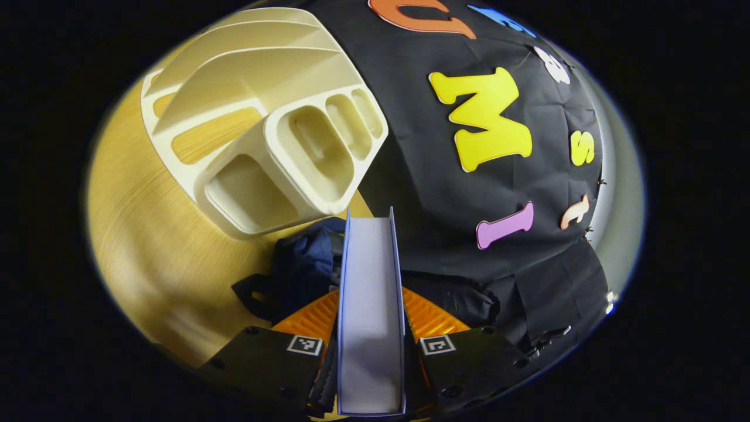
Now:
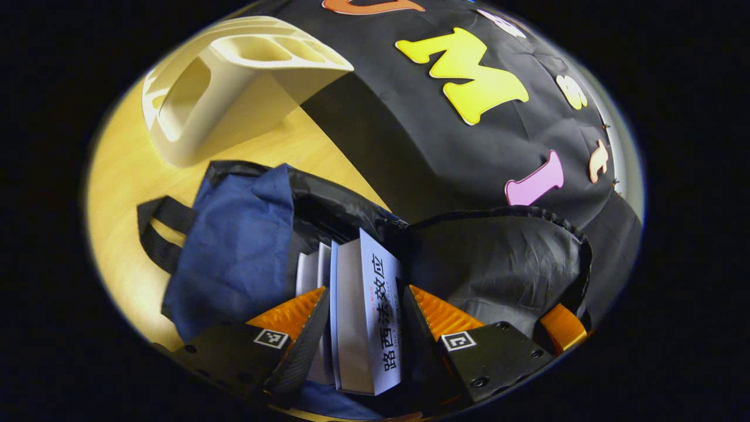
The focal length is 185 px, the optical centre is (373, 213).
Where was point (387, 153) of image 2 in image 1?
[387, 184]
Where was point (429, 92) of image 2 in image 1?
[441, 136]
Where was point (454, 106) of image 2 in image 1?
[458, 153]
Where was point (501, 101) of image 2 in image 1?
[503, 154]
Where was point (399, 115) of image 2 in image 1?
[407, 154]
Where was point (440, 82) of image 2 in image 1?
[455, 127]
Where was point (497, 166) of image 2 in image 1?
[476, 208]
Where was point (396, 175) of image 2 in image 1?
[390, 202]
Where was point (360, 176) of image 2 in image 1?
[359, 197]
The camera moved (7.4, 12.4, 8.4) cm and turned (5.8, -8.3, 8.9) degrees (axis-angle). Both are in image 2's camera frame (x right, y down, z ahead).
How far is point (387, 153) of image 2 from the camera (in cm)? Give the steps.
Match in image 1: (387, 184)
Lens distortion: too large to triangulate
Depth ≈ 46.7 cm
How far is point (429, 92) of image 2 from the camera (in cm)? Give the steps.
Match in image 1: (441, 136)
Lens distortion: too large to triangulate
Depth ≈ 36.5 cm
